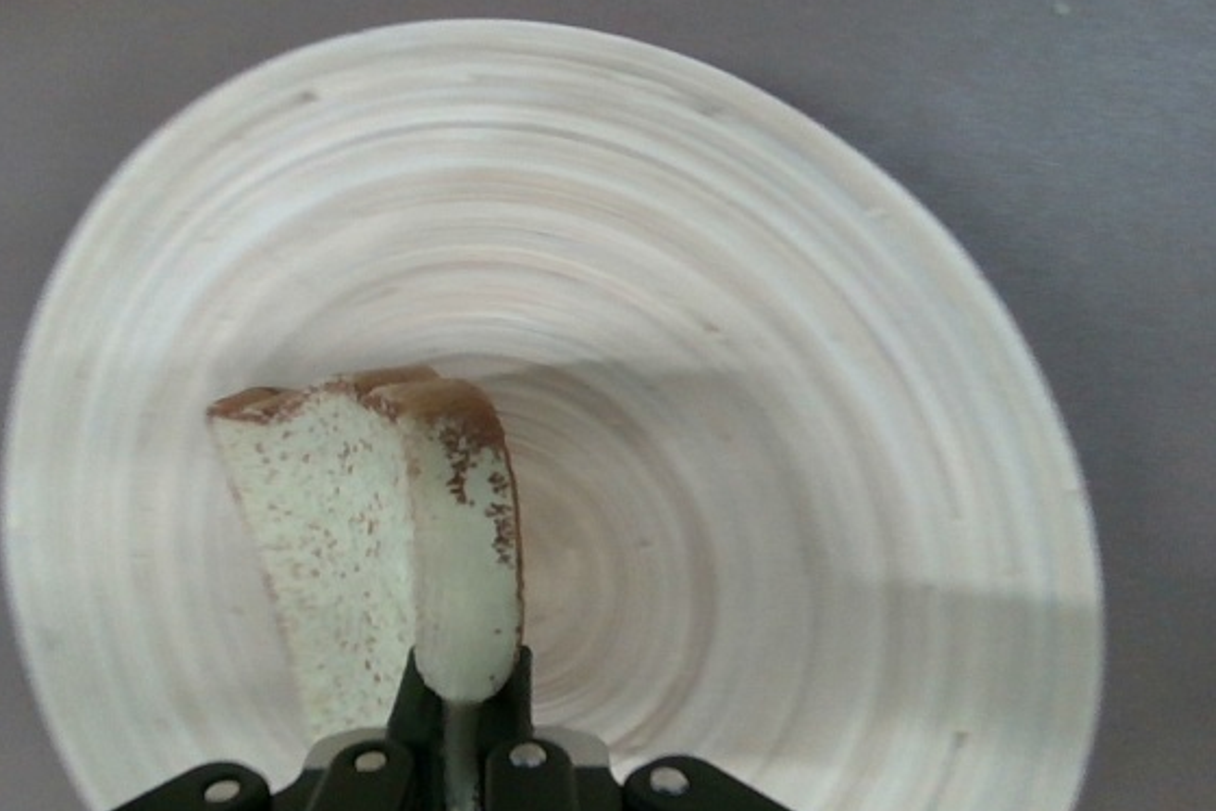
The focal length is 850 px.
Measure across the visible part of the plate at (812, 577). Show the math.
True span: about 18.7 cm
Opposite edges: (537, 710), (609, 35)
Span in pixels = sqrt((609 - 537)^2 + (710 - 35)^2) = 679 px
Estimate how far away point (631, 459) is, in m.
0.23
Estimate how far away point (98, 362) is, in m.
0.25
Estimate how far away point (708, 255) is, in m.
0.20
